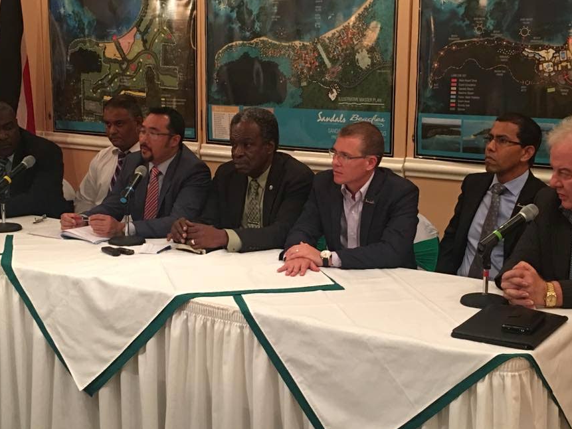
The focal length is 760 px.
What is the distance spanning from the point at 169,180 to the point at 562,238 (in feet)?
6.69

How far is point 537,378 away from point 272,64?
3.13 metres

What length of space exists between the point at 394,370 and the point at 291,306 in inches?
17.8

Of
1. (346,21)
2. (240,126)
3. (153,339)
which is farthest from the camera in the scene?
(346,21)

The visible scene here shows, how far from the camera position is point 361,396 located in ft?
7.40

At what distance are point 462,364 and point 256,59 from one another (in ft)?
10.4

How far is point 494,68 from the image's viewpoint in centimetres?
403

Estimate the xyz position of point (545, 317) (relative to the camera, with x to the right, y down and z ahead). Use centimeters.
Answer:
(80, 32, 234)

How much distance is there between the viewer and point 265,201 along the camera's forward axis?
382 centimetres

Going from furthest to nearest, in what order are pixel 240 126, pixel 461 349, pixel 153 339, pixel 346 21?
pixel 346 21, pixel 240 126, pixel 153 339, pixel 461 349

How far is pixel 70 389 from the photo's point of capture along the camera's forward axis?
292cm

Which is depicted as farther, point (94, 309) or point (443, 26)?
point (443, 26)

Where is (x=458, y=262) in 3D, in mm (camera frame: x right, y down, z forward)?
(826, 231, 3657)

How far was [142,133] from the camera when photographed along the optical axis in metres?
4.00

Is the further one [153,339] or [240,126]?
[240,126]

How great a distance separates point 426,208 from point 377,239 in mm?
1115

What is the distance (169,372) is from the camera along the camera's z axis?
2.63m

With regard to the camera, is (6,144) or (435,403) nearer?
(435,403)

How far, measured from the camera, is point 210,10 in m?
5.01

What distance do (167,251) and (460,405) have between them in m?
1.62

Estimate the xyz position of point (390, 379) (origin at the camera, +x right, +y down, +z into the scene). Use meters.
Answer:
(0.30, 0.48, 2.20)

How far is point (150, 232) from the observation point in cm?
360

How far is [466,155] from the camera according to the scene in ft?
13.7
